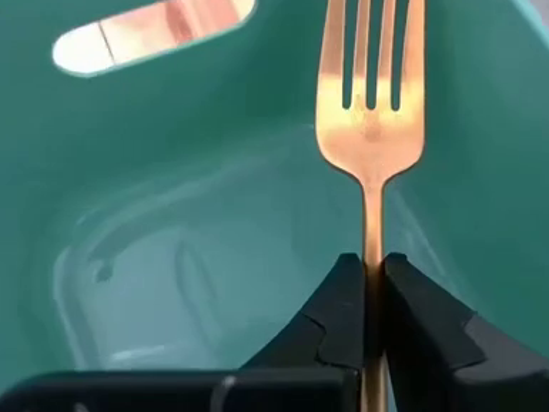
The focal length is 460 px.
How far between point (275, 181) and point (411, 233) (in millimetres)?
53

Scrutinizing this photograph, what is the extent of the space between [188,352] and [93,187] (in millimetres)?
63

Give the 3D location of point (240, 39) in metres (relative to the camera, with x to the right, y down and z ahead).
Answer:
(-0.010, -0.051, 0.142)

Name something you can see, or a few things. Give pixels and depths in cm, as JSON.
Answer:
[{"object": "gold fork", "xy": [371, 138], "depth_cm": 11.4}]

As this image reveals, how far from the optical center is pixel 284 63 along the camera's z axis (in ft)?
0.500

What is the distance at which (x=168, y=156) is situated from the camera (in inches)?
6.49

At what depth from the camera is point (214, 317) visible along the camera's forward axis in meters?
0.153

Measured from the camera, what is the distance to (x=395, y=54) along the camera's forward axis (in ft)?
0.389

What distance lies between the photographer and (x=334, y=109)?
0.115 metres

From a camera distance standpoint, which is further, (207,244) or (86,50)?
(86,50)

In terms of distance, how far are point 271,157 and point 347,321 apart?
0.345ft

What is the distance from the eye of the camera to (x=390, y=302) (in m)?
0.091

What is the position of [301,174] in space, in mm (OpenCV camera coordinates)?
(10, -11, 167)

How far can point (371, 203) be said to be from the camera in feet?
0.356

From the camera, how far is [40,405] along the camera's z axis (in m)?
0.038

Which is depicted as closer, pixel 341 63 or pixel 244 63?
pixel 341 63
